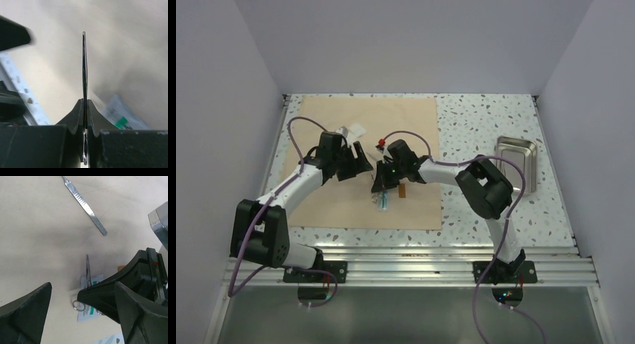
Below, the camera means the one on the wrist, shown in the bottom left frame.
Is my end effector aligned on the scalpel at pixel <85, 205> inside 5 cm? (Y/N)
Y
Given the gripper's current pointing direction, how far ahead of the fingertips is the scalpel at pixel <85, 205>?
12.6 cm
